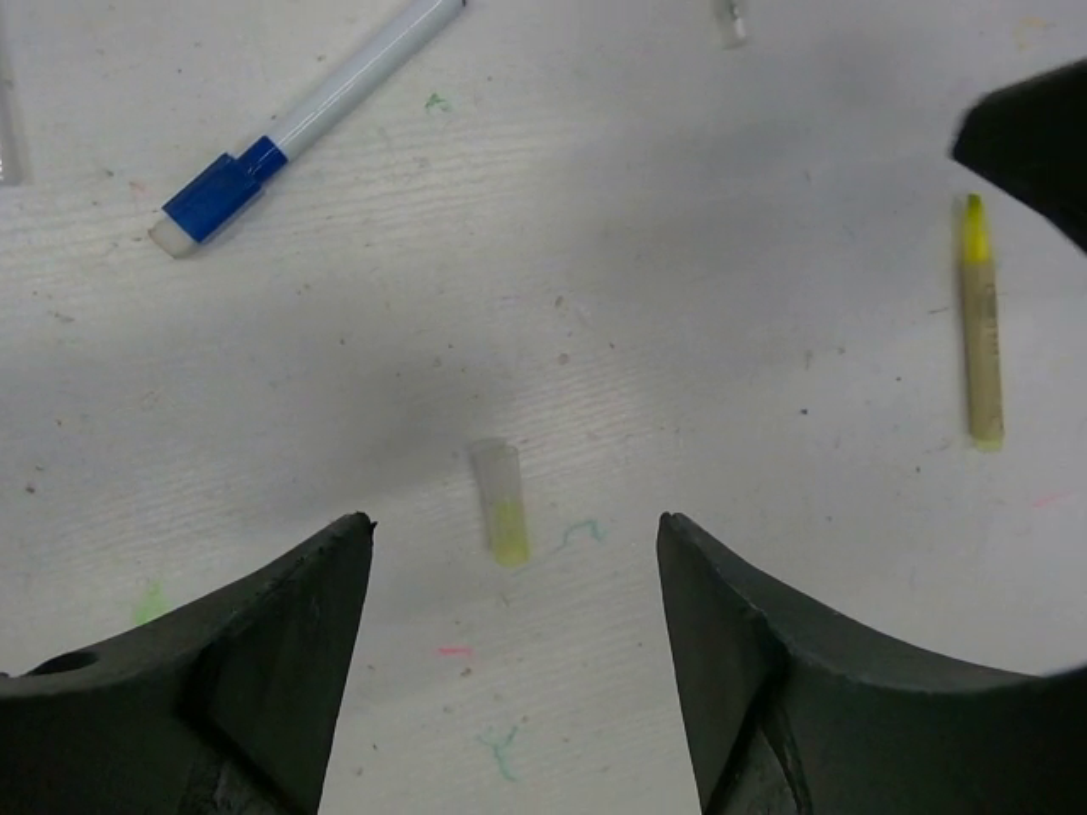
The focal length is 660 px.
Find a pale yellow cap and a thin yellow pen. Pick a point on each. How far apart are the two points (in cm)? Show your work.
Pale yellow cap: at (500, 501), depth ~ 22.5 cm
Thin yellow pen: at (980, 323), depth ~ 26.4 cm
Gap across the image ~ 20.1 cm
Depth gap = 26.4 - 22.5 = 3.9 cm
Distance = sqrt(gap across the image**2 + depth gap**2) = sqrt(20.1**2 + 3.9**2) = 20.5 cm
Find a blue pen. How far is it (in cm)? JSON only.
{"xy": [306, 119], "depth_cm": 18.3}
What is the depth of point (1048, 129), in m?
0.135
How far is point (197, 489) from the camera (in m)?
0.197
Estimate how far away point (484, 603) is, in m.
0.232
